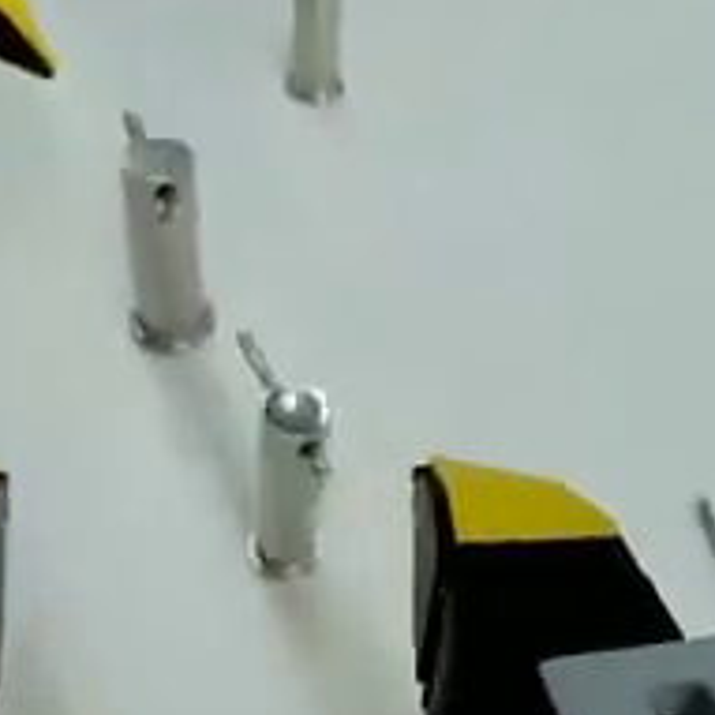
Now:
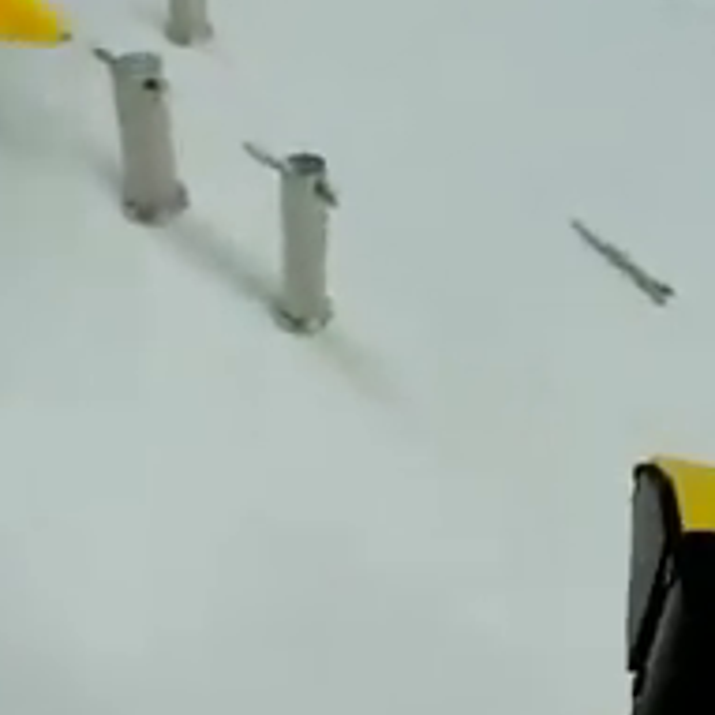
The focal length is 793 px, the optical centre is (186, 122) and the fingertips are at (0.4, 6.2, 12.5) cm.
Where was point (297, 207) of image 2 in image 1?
[279, 455]
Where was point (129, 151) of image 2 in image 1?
[136, 264]
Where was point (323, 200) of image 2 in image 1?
[314, 461]
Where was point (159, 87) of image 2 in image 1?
[174, 198]
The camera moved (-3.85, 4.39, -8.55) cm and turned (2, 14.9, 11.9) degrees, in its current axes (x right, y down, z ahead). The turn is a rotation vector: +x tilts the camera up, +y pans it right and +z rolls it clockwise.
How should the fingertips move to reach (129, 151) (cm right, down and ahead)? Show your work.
Same point in image 1: (136, 264)
Lens distortion: small
Without the rotation = (136, 264) rotated by (-2, -14.9, -11.9) degrees = (-43, 330)
Shift in y = 330 − 151 = 179 px
Pixels from centre = 330 − 122 = 208 px
Depth = (focal length × move down − pixels from centre × move ahead) ÷ shift = (793 × 4.39 − 208 × (-8.55)) ÷ 179 = (3481.27 − (-1778.4)) ÷ 179 = 5259.67 ÷ 179 = 29.4 cm
Right of the camera = (x − centre x) × depth ÷ focal length = (129 − 186) × 29.4 ÷ 793 = -2.1 cm
Down from the camera = (y − centre y) × depth ÷ focal length = (151 − 122) × 29.4 ÷ 793 = 1.1 cm
From the fingertips = (right, down, depth) − fingertips = (-2.1, 1.1, 29.4) − (0.4, 6.2, 12.5) = (-2.5, -5.1, 16.9) cm
If I closed now, would that point be between the fingertips? no
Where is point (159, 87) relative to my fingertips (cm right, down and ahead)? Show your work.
Same point in image 1: (174, 198)
Lens distortion: small
Without the rotation = (174, 198) rotated by (-2, -14.9, -11.9) degrees = (-17, 252)
Shift in x = -17 − 159 = -176 px
Pixels from centre = -17 − 186 = -203 px
Depth = (focal length × move right − pixels from centre × move ahead) ÷ shift = (793 × (-3.85) − (-203) × (-8.55)) ÷ (-176) = (-3053.05 − 1735.65) ÷ (-176) = -4788.7 ÷ (-176) = 27.2 cm
Right of the camera = (x − centre x) × depth ÷ focal length = (159 − 186) × 27.2 ÷ 793 = -0.9 cm
Down from the camera = (y − centre y) × depth ÷ focal length = (87 − 122) × 27.2 ÷ 793 = -1.2 cm
From the fingertips = (right, down, depth) − fingertips = (-0.9, -1.2, 27.2) − (0.4, 6.2, 12.5) = (-1.3, -7.4, 14.7) cm
If I closed now, would that point be between the fingertips? no
